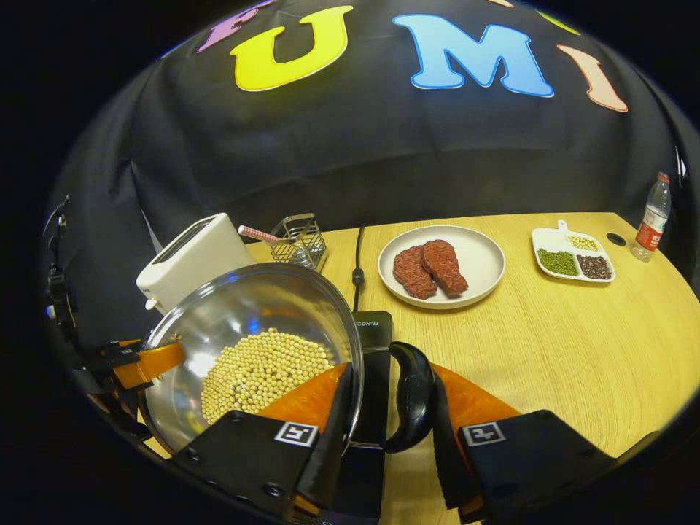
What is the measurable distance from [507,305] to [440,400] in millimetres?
260

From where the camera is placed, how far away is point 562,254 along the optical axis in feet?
0.953

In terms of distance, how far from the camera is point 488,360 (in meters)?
0.218

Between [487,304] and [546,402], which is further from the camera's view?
[487,304]

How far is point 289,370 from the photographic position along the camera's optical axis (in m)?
0.196

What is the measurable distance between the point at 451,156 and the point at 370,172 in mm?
193

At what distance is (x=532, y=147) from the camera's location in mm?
363

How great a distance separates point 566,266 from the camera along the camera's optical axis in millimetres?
268

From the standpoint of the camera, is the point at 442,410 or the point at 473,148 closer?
the point at 442,410

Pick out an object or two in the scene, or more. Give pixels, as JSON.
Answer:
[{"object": "bottle", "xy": [651, 218]}]

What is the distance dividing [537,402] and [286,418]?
0.836 feet

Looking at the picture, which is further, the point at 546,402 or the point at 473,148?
the point at 473,148

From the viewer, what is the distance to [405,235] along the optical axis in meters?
0.433

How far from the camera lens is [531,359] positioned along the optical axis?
193 mm

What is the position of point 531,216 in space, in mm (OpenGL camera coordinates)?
(433, 132, -435)

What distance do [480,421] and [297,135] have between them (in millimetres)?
616

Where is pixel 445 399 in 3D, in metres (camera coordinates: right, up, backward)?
(0.041, -0.073, -0.084)

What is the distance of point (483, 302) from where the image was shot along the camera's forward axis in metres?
0.293
